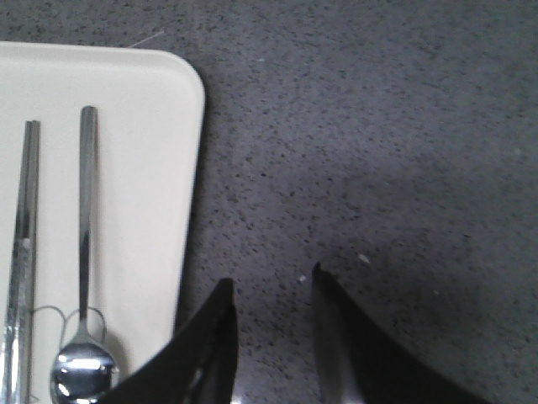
### What is the full left/right, up/down, forward/back move of the jaws toward the tray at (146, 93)? No need to be exact. Spell it out.
Left eight centimetres, up four centimetres and forward seventeen centimetres.

### Gripper-to-spoon alignment offset, please. No need to be exact. Spell it out.
Left ten centimetres and down nine centimetres.

### The spoon — how far ahead of the fingertips along the approach axis? No need to be exact. Spell it out.
Seven centimetres.

